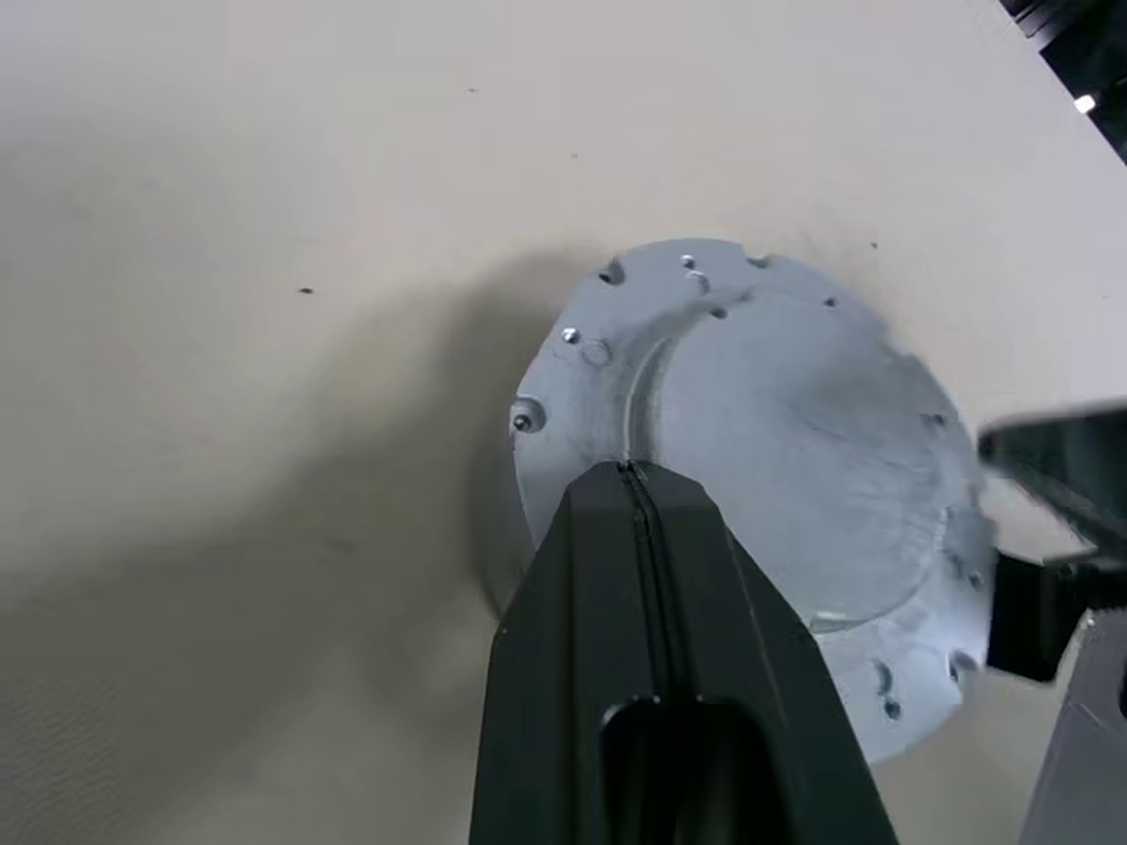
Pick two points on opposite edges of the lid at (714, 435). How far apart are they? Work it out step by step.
Actual size ≈ 9.1 cm
Endpoints: (550, 333), (988, 606)
Size in pixels = √((988 - 550)² + (606 - 333)²) = 516 px
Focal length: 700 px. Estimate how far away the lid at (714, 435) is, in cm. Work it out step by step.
Depth = focal length × actual size / size in pixels = 700 × 9.1 / 516 = 12.3 cm
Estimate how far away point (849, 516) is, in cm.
11.6
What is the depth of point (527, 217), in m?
0.155
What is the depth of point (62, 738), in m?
0.083
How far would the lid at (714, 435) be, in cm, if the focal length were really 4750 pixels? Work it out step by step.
Depth = focal length × actual size / size in pixels = 4750 × 9.1 / 516 = 83.8 cm
